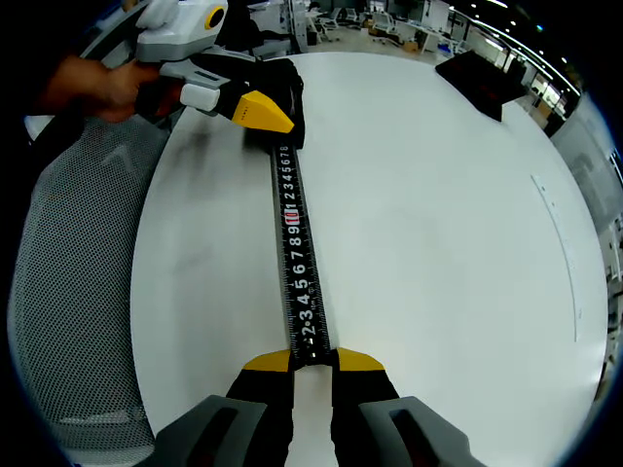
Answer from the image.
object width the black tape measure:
2.1 centimetres.
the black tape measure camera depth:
10.5 centimetres.
